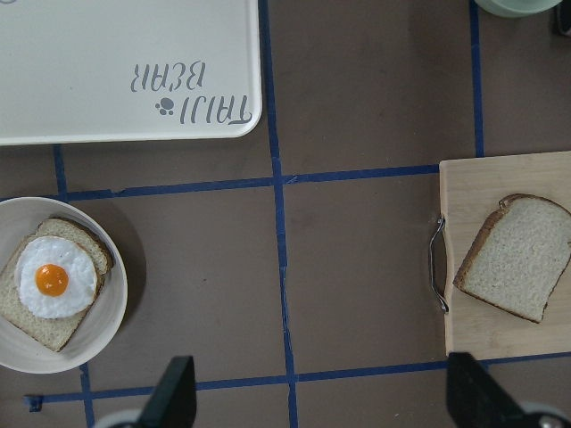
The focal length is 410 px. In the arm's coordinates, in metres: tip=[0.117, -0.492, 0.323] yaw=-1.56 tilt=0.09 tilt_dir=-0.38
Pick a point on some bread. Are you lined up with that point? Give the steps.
Bread: pixel (516, 260)
Spot straight below the gripper: (289, 255)
Offset right in the image ≈ 0.254 m
Offset up in the image ≈ -0.008 m
Image right, in the arm's axes = (cos(yaw), sin(yaw)) = (cos(-1.56), sin(-1.56)) = (0.011, -1.000)
Image up, in the arm's axes = (-sin(yaw), cos(yaw)) = (1.000, 0.011)
Move = offset right × image right + offset up × image up = 0.254 × (0.011, -1.000) + (-0.008) × (1.000, 0.011) = (-0.005, -0.254) m
New position = tip + move = (0.117, -0.492) + (-0.005, -0.254) = (0.112, -0.746) m
Length of the move = √((-0.005)² + (-0.254)²) = 0.254 m
Lined up (within 0.02 m)? 0.254 ≥ 0.02, so no
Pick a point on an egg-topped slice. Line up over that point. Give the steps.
Egg-topped slice: pixel (56, 276)
Spot straight below the gripper: (289, 255)
Offset right in the image ≈ -0.254 m
Offset up in the image ≈ -0.014 m
Image right, in the arm's axes = (cos(yaw), sin(yaw)) = (cos(-1.56), sin(-1.56)) = (0.011, -1.000)
Image up, in the arm's axes = (-sin(yaw), cos(yaw)) = (1.000, 0.011)
Move = offset right × image right + offset up × image up = -0.254 × (0.011, -1.000) + (-0.014) × (1.000, 0.011) = (-0.017, 0.254) m
New position = tip + move = (0.117, -0.492) + (-0.017, 0.254) = (0.100, -0.238) m
Length of the move = √((-0.017)² + 0.254²) = 0.255 m
Already lined up (within 0.02 m)? 0.255 ≥ 0.02, so no
